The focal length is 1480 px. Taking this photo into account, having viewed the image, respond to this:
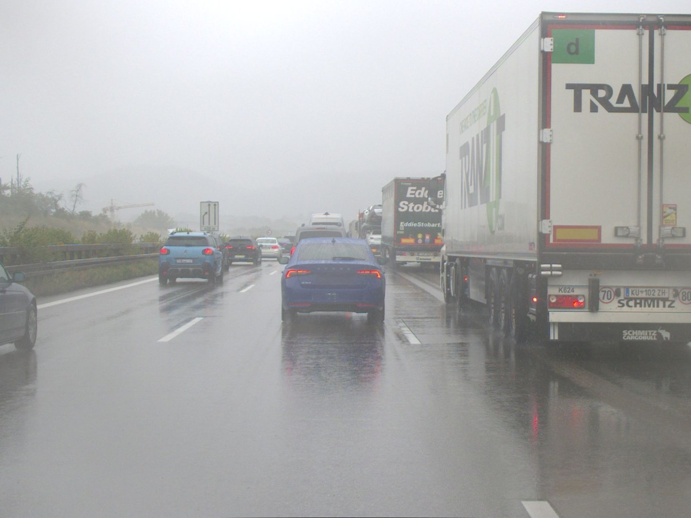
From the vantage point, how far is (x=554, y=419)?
1701cm

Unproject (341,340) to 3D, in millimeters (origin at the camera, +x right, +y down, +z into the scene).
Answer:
(-60, 1317, 24053)

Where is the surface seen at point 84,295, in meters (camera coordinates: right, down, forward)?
(-6.20, 0.87, 35.23)

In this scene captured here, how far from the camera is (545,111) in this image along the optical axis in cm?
1696

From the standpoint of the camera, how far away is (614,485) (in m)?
17.0

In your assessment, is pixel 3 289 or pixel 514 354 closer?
pixel 3 289

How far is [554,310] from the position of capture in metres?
17.0

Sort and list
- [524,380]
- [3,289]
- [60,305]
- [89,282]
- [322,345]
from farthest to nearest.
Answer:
[89,282] > [60,305] > [322,345] > [524,380] > [3,289]

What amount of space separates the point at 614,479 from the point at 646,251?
2627 millimetres

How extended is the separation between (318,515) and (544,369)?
9.34 meters

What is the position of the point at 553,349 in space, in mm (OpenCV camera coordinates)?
(2388, 1032, 16954)

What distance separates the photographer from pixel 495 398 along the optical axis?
16879 mm

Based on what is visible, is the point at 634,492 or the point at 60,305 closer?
the point at 634,492

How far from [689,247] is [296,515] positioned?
994 centimetres

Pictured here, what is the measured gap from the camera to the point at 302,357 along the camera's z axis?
79.0 feet

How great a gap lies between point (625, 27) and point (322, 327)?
8851mm

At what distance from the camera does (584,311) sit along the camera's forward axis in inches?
668

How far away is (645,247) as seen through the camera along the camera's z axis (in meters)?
16.9

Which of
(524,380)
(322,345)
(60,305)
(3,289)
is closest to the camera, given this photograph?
(3,289)

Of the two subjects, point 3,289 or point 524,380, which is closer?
point 3,289

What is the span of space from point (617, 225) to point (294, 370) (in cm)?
845

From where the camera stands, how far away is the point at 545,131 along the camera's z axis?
55.7ft

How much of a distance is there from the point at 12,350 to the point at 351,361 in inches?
373
